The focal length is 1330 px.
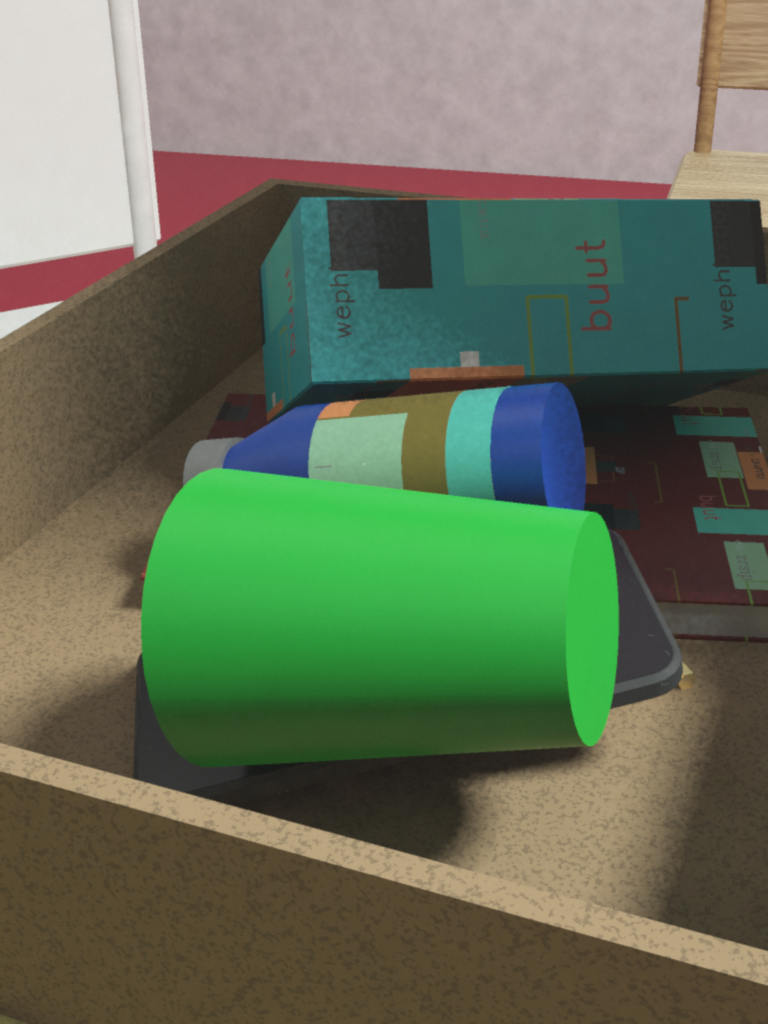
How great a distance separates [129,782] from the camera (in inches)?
10.07

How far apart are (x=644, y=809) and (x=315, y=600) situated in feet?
0.387

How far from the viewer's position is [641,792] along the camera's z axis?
35.8 cm

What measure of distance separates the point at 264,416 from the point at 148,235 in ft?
3.635

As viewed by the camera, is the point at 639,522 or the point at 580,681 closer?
the point at 580,681

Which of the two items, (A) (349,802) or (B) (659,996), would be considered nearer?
(B) (659,996)

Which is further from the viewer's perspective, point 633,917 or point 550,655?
point 550,655

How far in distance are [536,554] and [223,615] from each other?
0.071 meters

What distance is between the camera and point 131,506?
1.638 feet

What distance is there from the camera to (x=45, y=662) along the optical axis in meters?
0.413

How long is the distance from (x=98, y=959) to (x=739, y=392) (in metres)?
0.401

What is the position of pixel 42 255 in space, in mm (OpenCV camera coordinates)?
(-395, -296, 1538)

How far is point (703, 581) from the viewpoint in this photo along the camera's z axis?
1.385 feet

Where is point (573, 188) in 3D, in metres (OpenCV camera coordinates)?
(0.514, -0.878, 3.613)

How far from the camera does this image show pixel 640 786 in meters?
0.360

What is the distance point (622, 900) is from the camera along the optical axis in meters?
0.324

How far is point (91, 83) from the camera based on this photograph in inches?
58.32
